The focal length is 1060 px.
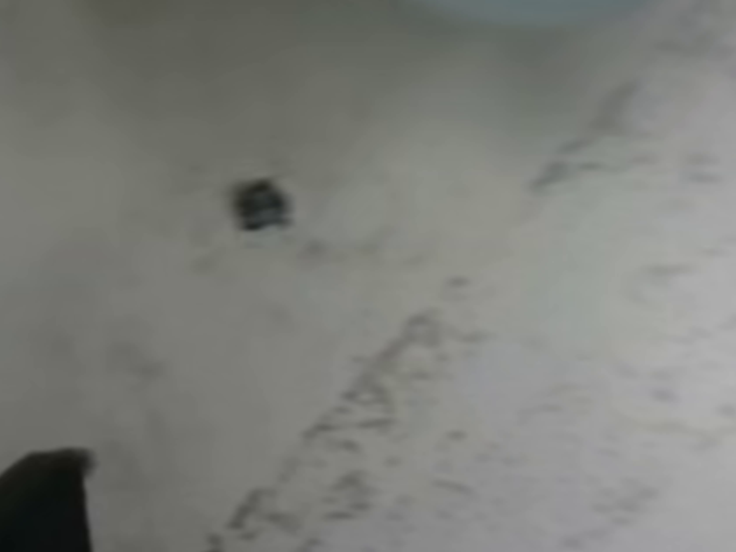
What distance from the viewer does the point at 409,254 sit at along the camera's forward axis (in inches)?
7.83

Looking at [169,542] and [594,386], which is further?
[169,542]

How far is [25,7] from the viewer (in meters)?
0.19

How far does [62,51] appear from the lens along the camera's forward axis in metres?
0.19

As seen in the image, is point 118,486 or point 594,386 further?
point 118,486

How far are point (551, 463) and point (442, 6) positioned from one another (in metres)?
0.09

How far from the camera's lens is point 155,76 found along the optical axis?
19.4 centimetres

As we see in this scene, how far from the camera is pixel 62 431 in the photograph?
22.0 centimetres

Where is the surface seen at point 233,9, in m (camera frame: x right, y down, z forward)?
(-0.024, -0.047, 0.188)

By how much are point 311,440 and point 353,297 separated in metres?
0.03

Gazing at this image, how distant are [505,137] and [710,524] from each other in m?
0.09

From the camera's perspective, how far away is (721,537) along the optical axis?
0.21m

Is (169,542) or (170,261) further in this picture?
(169,542)

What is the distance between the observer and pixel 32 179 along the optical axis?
203 millimetres

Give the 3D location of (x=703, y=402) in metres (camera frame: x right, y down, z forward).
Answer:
(0.064, 0.024, 0.201)

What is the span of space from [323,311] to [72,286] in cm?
4.9

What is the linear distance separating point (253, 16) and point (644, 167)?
75 mm

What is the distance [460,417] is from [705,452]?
1.87 inches

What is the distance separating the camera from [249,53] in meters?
0.19

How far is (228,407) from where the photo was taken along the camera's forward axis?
0.21m

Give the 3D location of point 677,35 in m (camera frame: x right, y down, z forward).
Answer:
(0.053, -0.041, 0.180)
